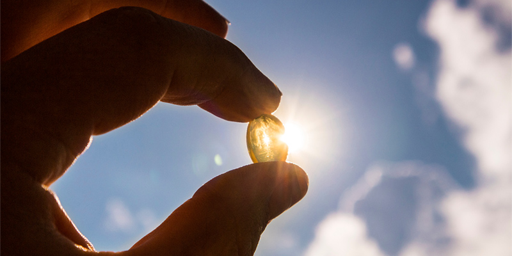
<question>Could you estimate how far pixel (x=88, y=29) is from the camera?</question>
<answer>5.4 cm</answer>
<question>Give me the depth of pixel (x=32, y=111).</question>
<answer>4.5 cm</answer>
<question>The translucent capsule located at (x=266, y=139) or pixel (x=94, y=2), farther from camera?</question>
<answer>the translucent capsule located at (x=266, y=139)</answer>
